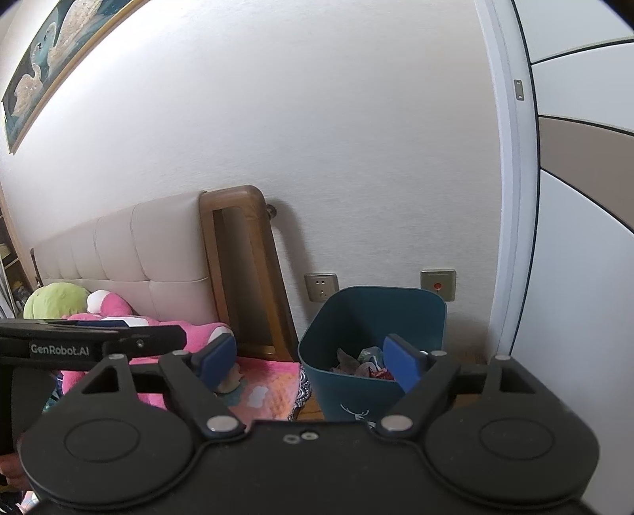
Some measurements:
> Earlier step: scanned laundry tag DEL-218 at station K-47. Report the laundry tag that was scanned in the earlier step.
DEL-218
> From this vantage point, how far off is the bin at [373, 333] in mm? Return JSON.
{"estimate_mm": 596}
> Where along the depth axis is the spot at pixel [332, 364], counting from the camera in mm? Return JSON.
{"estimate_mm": 535}
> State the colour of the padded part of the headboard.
Cream or off-white
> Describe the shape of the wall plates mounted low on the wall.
They are roughly square with flat faces.
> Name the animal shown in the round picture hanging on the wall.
The picture isn't round; it has straight edges and shows swans.
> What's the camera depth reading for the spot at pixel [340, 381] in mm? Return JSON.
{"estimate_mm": 386}
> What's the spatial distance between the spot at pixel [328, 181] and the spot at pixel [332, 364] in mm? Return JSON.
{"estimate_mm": 379}
